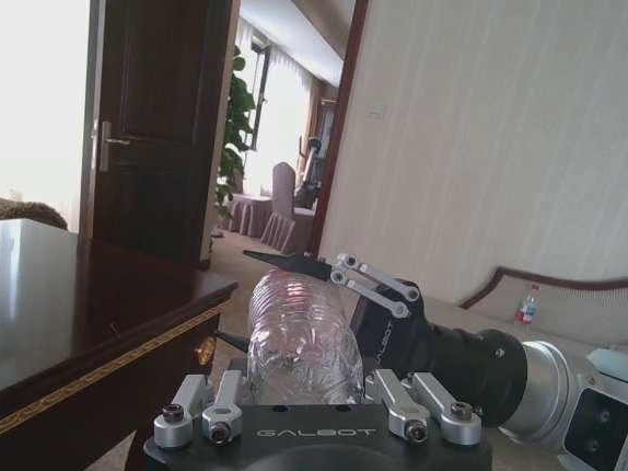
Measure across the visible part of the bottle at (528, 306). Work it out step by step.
Physical size ≈ 20.2 cm
Edge pixels: (521, 324), (537, 285)
Size in the image = √((537 - 521)² + (324 - 285)²) = 42 px
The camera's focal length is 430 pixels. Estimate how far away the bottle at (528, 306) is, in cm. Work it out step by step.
Distance from the camera = focal length · physical size / size in the image = 430 · 20.2 / 42 = 206.8 cm
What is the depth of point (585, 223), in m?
1.89
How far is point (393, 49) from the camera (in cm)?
210.3
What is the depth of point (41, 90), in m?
2.09
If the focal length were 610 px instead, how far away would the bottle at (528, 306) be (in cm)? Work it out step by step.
Distance from the camera = focal length · physical size / size in the image = 610 · 20.2 / 42 = 293.4 cm
